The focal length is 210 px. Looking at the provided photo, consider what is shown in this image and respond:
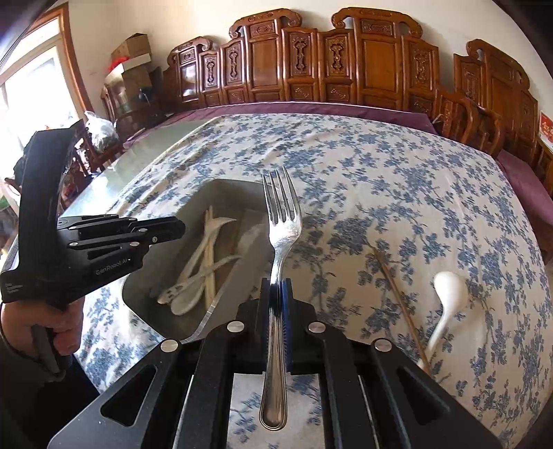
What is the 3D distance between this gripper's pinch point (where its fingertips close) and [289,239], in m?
0.037

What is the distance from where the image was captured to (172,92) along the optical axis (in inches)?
56.55

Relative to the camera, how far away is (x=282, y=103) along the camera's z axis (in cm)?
106.5

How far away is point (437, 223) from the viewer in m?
0.247

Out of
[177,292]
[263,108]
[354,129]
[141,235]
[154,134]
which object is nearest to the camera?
[141,235]

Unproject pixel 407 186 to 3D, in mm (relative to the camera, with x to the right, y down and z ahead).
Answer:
(227, -80, 308)

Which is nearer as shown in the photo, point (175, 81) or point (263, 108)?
point (263, 108)

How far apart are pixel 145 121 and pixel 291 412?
2.047 m

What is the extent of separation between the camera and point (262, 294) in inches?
4.13

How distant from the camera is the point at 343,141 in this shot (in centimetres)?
43.4

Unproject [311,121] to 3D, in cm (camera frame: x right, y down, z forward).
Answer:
(10.4, -31.8, 53.9)

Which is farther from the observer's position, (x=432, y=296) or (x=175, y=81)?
(x=175, y=81)

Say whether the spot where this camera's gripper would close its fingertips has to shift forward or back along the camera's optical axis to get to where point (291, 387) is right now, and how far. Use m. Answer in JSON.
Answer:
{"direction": "forward", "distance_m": 0.027}

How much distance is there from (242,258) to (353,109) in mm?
1048

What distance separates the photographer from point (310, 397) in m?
0.147

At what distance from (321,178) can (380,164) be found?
0.130 m

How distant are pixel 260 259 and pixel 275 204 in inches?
3.29

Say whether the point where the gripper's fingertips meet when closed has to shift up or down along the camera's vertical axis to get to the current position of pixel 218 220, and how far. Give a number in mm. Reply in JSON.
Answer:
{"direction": "up", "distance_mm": 54}

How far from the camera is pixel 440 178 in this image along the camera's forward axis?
313 mm

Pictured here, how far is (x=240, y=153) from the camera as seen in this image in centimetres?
45.3

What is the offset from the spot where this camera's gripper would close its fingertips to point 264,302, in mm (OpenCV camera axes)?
(-6, -4, -31)

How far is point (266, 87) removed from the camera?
1.146m

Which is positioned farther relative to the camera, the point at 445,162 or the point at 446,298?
the point at 445,162

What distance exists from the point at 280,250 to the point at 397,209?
0.228 metres

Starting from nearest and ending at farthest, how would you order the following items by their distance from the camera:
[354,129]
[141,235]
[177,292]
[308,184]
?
[141,235], [177,292], [308,184], [354,129]

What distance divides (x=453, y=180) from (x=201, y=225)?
1.556ft

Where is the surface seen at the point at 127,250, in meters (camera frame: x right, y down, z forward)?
(-0.100, 0.012, 0.118)
